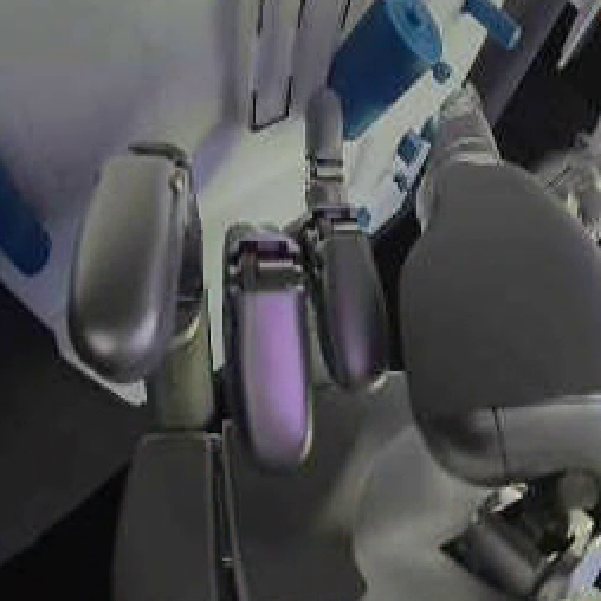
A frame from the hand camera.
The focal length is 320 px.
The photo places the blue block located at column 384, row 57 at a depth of 4.0 inches.
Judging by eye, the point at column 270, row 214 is 8.2 inches from the camera.
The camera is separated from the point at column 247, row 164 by 6.3 inches.
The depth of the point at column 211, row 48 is 3.9 inches.
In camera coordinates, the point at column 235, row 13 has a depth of 3.7 inches.
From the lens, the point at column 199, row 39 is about 3.7 inches away.
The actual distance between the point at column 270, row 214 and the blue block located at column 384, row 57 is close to 4.8 inches.
